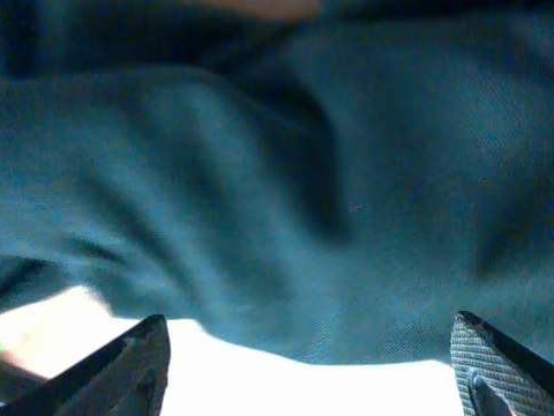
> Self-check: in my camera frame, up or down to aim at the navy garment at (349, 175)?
Up.
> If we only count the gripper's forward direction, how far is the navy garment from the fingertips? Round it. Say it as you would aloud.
Four centimetres.
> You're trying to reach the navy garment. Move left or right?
Right.
